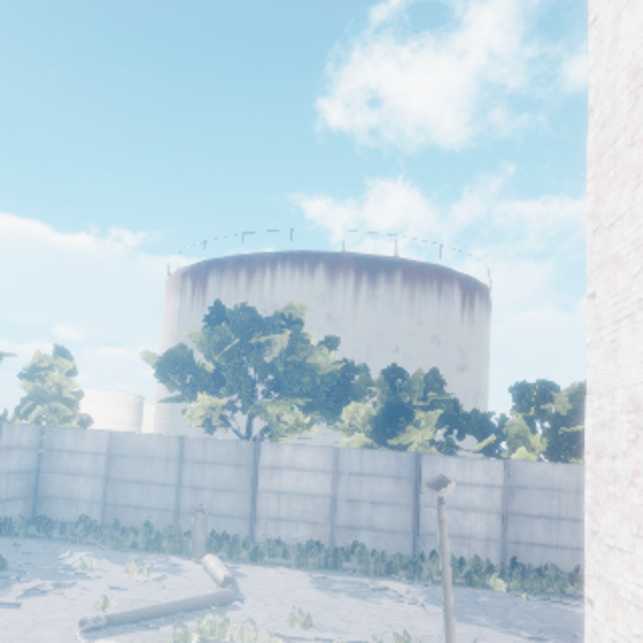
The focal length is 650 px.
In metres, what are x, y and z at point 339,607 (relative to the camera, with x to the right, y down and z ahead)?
(0.33, 6.60, 14.60)

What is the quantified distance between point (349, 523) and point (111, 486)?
907cm

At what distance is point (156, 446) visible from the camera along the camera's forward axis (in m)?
23.7

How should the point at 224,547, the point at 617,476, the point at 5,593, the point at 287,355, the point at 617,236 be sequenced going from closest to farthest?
the point at 617,476
the point at 617,236
the point at 5,593
the point at 224,547
the point at 287,355

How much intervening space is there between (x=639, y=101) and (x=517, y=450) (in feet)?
71.0

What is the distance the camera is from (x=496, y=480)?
23317mm

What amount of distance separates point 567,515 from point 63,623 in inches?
705

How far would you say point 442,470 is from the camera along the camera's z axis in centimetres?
2340

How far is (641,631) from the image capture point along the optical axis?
251 inches

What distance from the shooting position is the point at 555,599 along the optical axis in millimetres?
18323

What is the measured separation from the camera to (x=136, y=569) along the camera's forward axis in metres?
15.6

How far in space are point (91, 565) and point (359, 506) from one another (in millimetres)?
10636

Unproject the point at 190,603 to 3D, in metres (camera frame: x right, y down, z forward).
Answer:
(-2.73, 5.82, 12.61)

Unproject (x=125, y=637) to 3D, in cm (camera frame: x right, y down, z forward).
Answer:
(-346, 558, 1056)

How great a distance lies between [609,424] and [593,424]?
45 cm

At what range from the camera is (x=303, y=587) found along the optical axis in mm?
16350

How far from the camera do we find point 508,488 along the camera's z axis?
2345 cm

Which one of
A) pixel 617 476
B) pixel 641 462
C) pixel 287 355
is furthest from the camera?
pixel 287 355

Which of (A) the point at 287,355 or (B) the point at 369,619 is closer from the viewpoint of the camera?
(B) the point at 369,619

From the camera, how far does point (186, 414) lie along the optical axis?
2500cm

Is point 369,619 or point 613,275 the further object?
point 369,619

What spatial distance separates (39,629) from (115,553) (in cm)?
821

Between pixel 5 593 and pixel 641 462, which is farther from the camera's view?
pixel 5 593
